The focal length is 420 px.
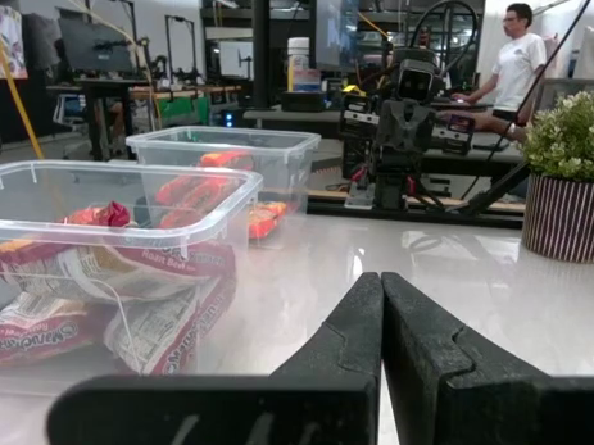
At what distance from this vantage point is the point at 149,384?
37 millimetres

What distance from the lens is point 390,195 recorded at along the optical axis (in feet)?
2.426

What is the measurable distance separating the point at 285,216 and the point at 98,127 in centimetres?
384.8

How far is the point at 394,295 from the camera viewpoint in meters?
0.088

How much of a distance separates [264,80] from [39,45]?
5.427m

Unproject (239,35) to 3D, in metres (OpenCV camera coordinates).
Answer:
(-0.721, -2.385, 5.388)

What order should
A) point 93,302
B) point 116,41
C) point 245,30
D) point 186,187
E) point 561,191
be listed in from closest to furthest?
1. point 93,302
2. point 186,187
3. point 561,191
4. point 116,41
5. point 245,30

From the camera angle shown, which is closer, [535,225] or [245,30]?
[535,225]

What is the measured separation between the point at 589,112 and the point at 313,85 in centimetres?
84.3

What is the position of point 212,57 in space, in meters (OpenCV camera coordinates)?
(-1.057, -2.099, 5.405)

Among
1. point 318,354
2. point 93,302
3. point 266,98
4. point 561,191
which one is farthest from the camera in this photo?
point 266,98

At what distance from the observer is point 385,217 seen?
0.732m

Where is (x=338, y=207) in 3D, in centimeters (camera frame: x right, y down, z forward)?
(7.6, -2.8, 75.4)

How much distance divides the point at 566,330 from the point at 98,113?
13.898 feet

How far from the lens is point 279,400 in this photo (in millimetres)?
35

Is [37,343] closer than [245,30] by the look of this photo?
Yes

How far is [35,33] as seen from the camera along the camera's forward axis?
17.370ft

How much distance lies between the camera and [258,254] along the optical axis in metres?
0.590

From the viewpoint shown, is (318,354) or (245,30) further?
(245,30)

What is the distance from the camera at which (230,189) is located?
40.3 cm

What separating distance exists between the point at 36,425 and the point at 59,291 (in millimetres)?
102

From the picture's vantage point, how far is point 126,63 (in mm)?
3974

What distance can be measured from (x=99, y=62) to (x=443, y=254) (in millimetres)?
4041
